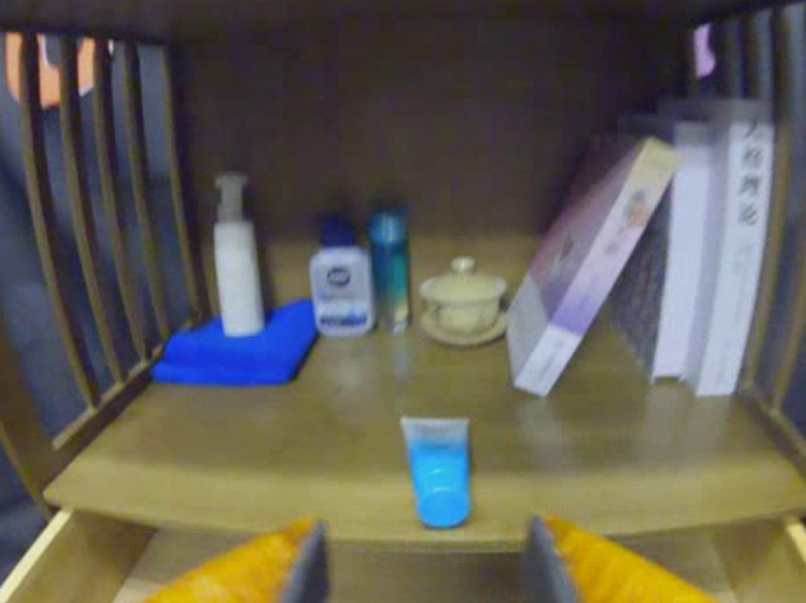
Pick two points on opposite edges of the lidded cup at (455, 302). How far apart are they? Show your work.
Real size ≈ 8.0 cm
Endpoints: (421, 302), (506, 302)
Apparent size = 506 - 421 = 85 px
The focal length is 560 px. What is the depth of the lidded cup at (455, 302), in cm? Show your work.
Distance from the camera = focal length * real size / apparent size = 560 * 8.0 / 85 = 52.7 cm
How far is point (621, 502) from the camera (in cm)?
31.2
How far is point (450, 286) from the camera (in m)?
0.530
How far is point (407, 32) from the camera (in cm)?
49.1
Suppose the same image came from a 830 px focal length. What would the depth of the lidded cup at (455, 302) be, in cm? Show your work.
Distance from the camera = focal length * real size / apparent size = 830 * 8.0 / 85 = 78.1 cm
